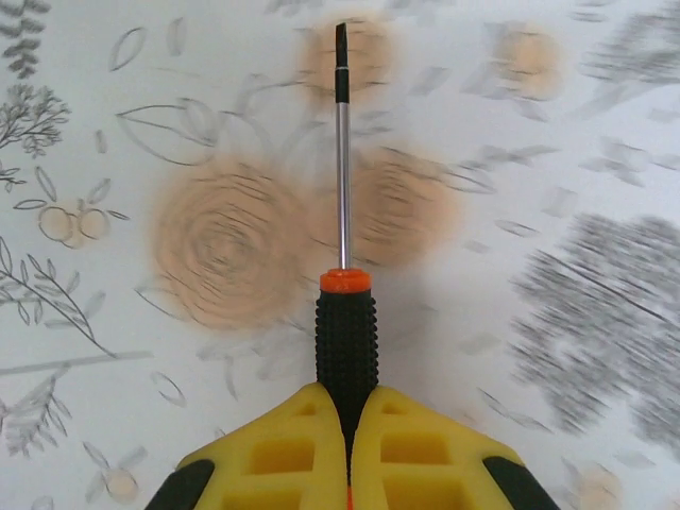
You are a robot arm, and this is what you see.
Please report the distance between the lens and pixel x=135, y=188. (in m) Roughly is fine.
0.11 m
Please report the distance between the lens and pixel x=375, y=208. (in m) Roughly is fine.
0.11 m
Please report the distance between the lens and pixel x=636, y=222. (in m) Roughly is fine.
0.11 m
Please report the distance between the lens and pixel x=121, y=165. (in m) Roughly is fine.
0.11 m
Please report the distance between the lens and pixel x=79, y=326. (in m) Roughly is fine.
0.11 m
